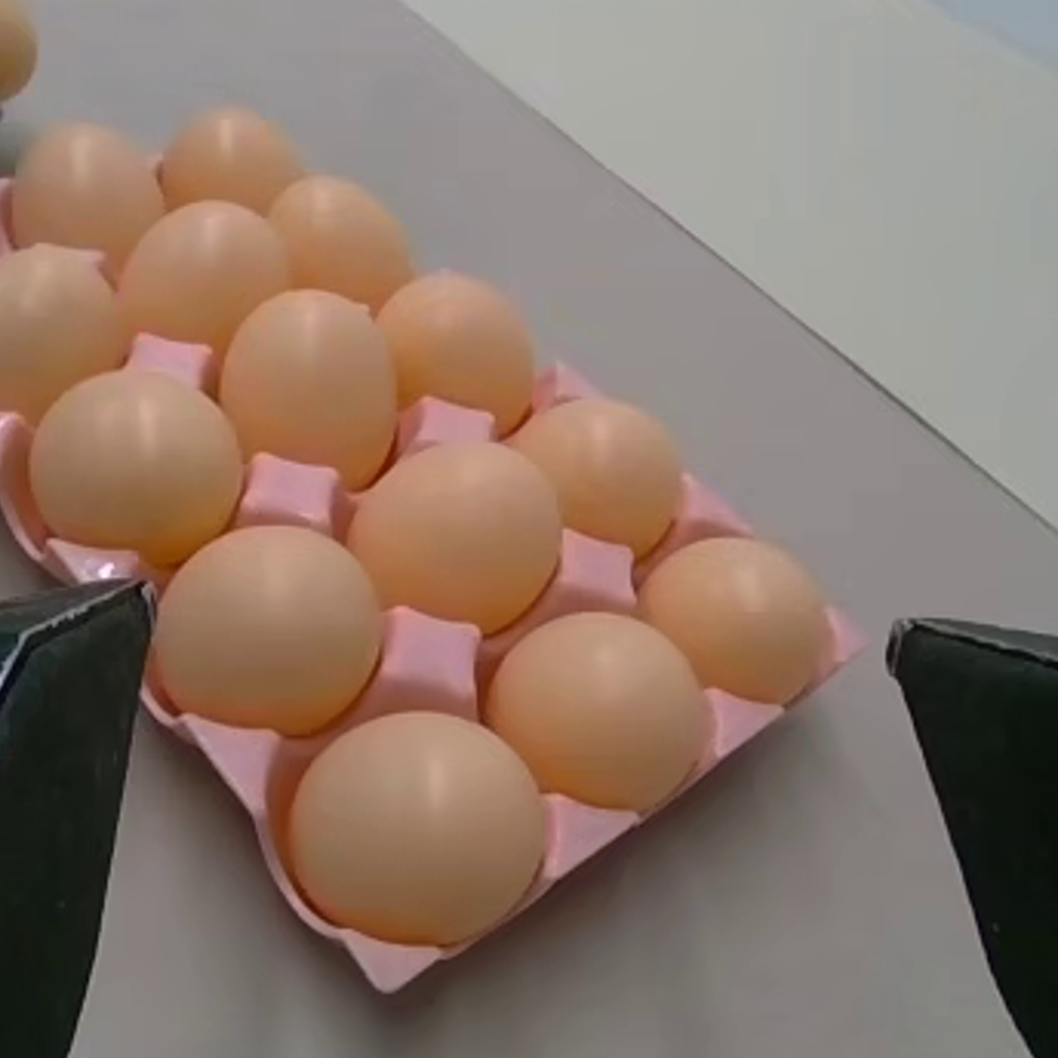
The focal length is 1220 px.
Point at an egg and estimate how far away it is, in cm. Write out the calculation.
Position in the image: (413, 816)
Edge pixels: (297, 787), (539, 868)
Apparent size = sqrt((539 - 297)^2 + (868 - 787)^2) = 255 px
Real size: about 4.3 cm
Depth = focal length * real size / apparent size = 1220 * 4.3 / 255 = 20.6 cm
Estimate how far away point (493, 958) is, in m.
0.225
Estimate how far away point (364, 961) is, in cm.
18.7
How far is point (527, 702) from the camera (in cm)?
22.4
